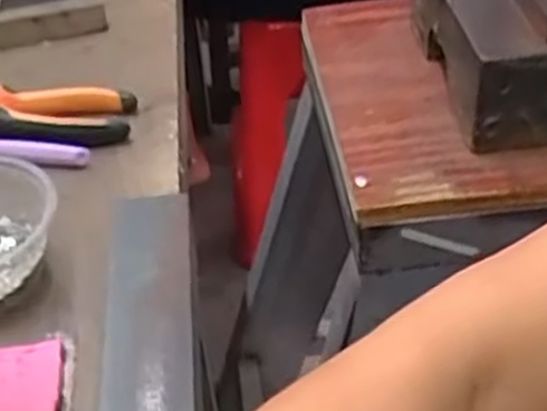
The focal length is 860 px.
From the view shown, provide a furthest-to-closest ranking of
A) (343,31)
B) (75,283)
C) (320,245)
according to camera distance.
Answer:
(320,245), (343,31), (75,283)

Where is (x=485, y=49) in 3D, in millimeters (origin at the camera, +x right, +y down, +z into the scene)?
(141, -104, 585)

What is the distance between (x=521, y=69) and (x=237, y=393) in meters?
0.68

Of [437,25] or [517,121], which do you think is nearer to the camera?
[517,121]

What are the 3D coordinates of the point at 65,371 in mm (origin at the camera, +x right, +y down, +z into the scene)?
(-112, 89, 456)

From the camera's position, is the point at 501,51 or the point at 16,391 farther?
the point at 501,51

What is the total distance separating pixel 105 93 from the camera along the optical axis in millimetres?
633

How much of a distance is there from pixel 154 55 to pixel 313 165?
235mm

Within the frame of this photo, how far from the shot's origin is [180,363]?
17.74 inches

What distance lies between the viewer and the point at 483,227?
0.62 metres

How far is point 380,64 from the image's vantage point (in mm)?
751

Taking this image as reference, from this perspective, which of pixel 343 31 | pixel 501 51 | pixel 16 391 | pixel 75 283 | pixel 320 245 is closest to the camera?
pixel 16 391

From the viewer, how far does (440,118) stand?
0.67 metres

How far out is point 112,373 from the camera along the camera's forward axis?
451 millimetres

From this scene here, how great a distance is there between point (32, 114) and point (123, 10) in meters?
0.18

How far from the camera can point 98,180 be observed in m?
0.58

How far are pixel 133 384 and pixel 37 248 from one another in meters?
0.10

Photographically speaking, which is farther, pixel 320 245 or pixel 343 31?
pixel 320 245

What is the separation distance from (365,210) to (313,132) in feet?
0.84

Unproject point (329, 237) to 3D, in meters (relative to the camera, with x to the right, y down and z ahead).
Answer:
(0.066, 0.037, 1.011)

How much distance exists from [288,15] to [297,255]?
0.43 meters

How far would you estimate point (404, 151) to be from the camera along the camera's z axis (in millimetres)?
643

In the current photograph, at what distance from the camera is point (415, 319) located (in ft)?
1.16
